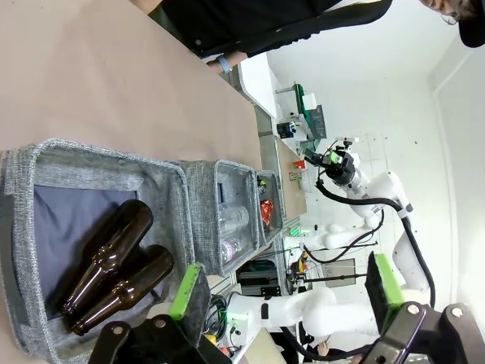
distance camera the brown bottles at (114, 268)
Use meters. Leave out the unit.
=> 0.337
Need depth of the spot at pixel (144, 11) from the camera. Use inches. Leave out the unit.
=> 24.3
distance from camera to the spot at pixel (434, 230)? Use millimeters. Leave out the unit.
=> 2789
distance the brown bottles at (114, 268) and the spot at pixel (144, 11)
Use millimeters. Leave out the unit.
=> 604
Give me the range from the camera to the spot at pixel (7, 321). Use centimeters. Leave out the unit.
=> 21.2
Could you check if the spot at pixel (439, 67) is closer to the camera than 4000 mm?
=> Yes.
